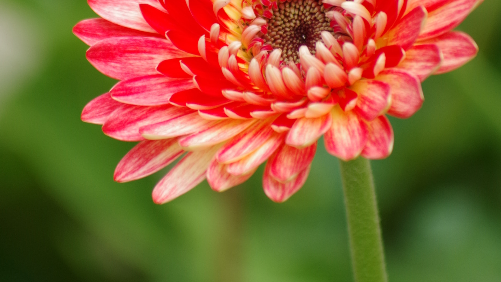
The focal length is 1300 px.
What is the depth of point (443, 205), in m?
0.465
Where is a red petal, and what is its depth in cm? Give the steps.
Pixel: (146, 160)
Opposite edges: (114, 175), (178, 144)
Size in the image = sqrt((178 - 114)**2 + (175 - 144)**2) = 71 px
Physical size ~ 1.5 cm
Depth = focal length * physical size / size in the image = 1300 * 1.5 / 71 = 27.5 cm
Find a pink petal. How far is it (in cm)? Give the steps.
Pixel: (130, 55)
Opposite edges: (88, 59), (182, 52)
Size in the image = sqrt((182 - 88)**2 + (59 - 52)**2) = 94 px
Physical size ~ 2.0 cm
Depth = focal length * physical size / size in the image = 1300 * 2.0 / 94 = 27.7 cm
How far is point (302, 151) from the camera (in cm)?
25.5
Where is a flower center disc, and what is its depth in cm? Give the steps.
Pixel: (296, 27)
Opposite edges: (277, 48), (318, 2)
Size in the image = sqrt((318 - 277)**2 + (48 - 2)**2) = 62 px
Physical size ~ 1.5 cm
Depth = focal length * physical size / size in the image = 1300 * 1.5 / 62 = 31.5 cm
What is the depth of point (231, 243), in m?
0.418
